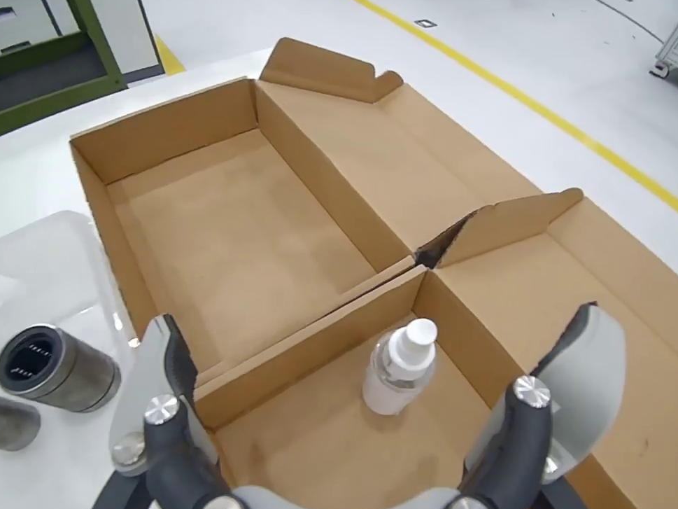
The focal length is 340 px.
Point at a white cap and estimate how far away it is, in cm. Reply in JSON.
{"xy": [411, 346], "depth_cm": 17.0}
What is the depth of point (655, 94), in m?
1.913
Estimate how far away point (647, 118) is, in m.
1.738
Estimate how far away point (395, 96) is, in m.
0.518
